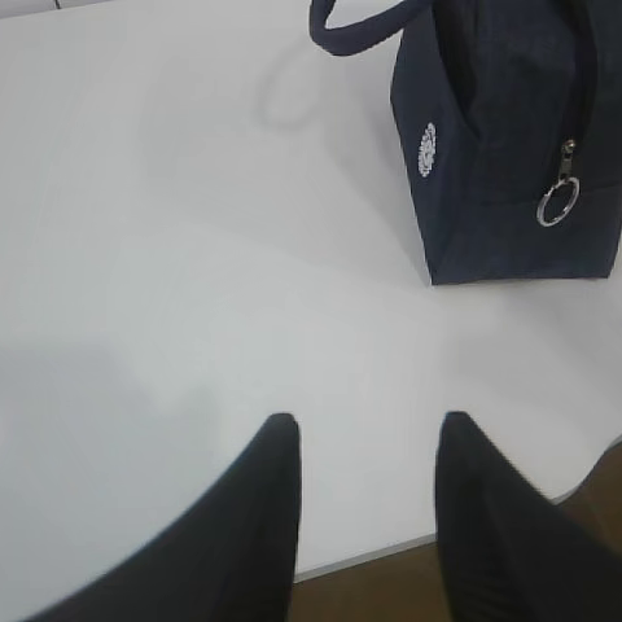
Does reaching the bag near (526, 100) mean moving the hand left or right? right
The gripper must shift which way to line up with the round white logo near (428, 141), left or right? right
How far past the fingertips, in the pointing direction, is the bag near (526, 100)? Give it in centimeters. 22.2 centimeters
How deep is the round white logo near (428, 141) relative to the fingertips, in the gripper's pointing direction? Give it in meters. 0.318 meters
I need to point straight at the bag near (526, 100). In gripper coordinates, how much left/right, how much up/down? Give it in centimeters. 7.9 centimeters to the right, 5.0 centimeters up
